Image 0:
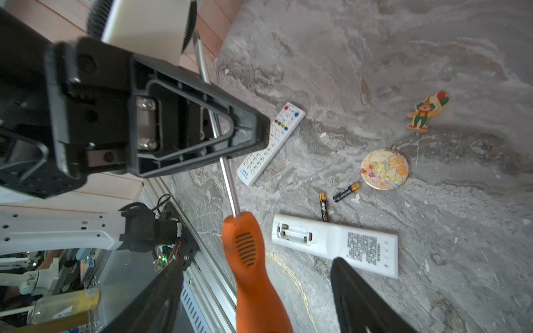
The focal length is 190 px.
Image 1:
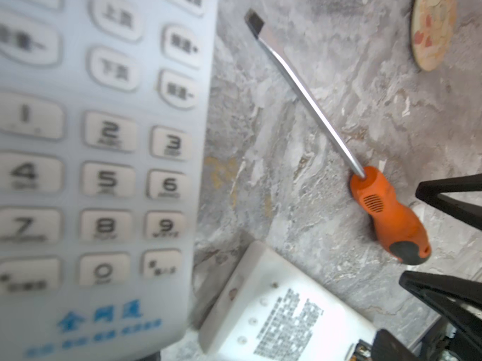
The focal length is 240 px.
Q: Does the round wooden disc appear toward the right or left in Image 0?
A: Right.
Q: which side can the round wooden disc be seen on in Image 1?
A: Right.
